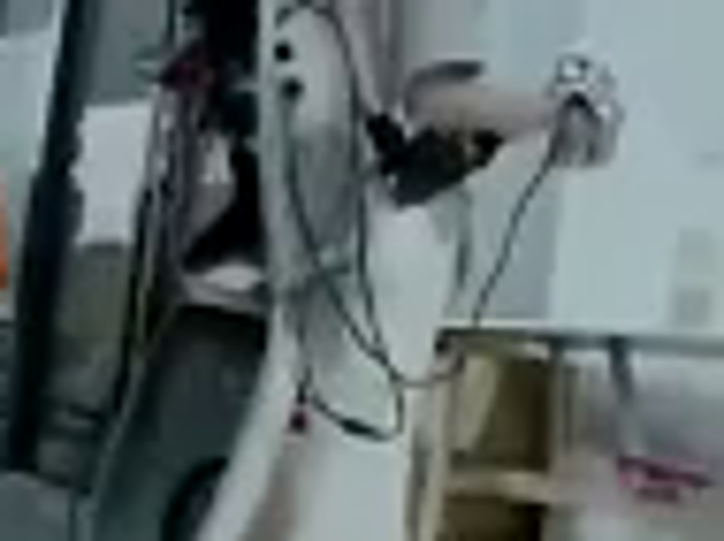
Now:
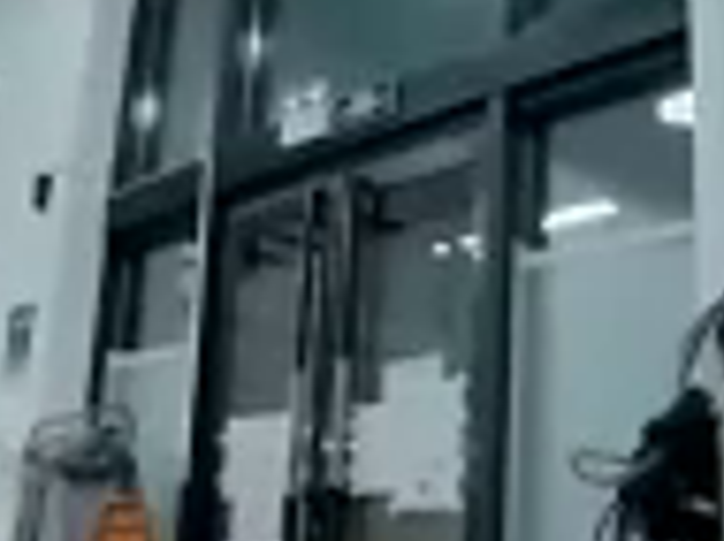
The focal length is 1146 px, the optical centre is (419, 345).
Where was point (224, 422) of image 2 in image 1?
[83, 111]
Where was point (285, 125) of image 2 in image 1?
out of view
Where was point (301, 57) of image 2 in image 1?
out of view
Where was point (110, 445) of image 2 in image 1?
out of view
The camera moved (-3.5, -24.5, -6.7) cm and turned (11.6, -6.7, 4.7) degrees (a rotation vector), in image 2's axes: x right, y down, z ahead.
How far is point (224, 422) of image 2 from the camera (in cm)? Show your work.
In image 1: (83, 111)
Lens distortion: too large to triangulate
Estimated depth ≈ 481.0 cm
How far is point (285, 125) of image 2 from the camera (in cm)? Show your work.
In image 1: out of view, so can't triangulate
Estimated depth ≈ 474.1 cm
